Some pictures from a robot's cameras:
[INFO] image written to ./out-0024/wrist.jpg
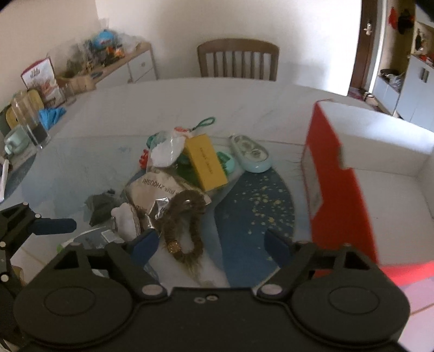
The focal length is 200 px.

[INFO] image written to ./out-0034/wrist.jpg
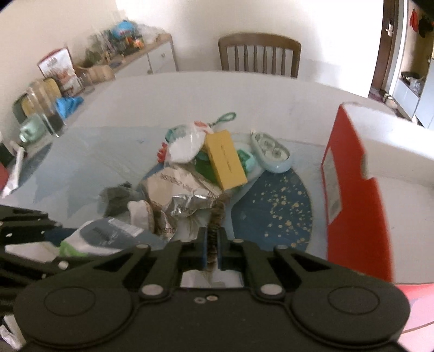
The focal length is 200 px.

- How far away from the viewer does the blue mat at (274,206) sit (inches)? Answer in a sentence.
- The blue mat at (274,206) is at a depth of 9.7 in.
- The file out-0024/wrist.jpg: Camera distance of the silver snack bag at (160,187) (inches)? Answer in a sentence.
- Seen from the camera, the silver snack bag at (160,187) lies at a depth of 9.1 in.
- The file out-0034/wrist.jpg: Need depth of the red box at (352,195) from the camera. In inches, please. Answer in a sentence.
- The distance from the camera to the red box at (352,195) is 6.2 in.
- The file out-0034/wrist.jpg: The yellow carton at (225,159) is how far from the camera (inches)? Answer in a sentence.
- The depth at the yellow carton at (225,159) is 9.5 in.
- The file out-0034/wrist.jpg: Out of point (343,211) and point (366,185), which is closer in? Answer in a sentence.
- Measured from the camera, the closer of point (343,211) and point (366,185) is point (366,185).
